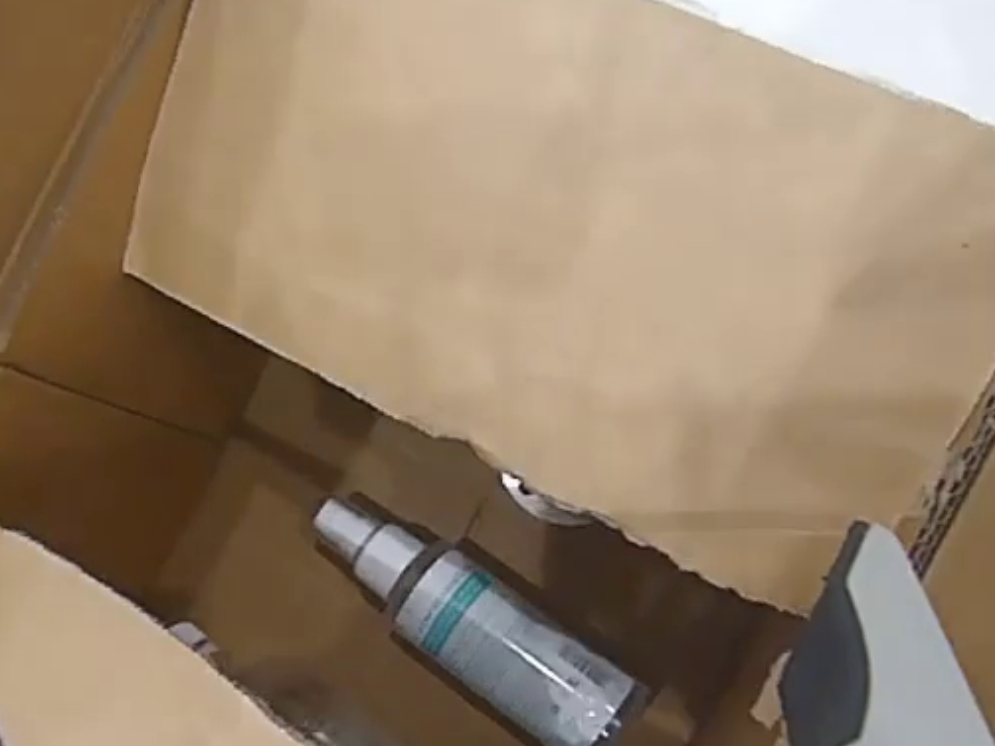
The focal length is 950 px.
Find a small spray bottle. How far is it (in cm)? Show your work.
Position in the image: (499, 640)
Endpoints: (321, 507), (613, 737)
Apparent size = sqrt((613 - 321)^2 + (737 - 507)^2) = 372 px
Real size ≈ 13.6 cm
Depth = focal length * real size / apparent size = 950 * 13.6 / 372 = 34.7 cm
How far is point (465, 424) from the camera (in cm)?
25.2
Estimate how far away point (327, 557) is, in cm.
39.1
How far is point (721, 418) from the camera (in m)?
0.22
